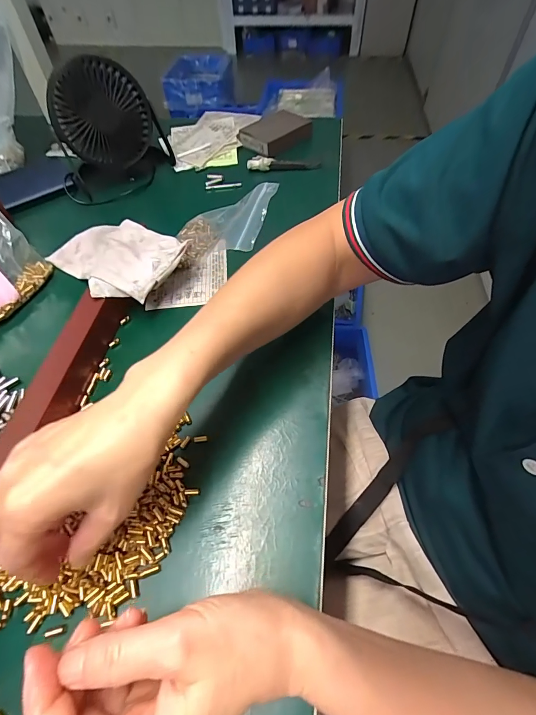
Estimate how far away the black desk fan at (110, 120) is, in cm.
51.0
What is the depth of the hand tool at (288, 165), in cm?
53.6
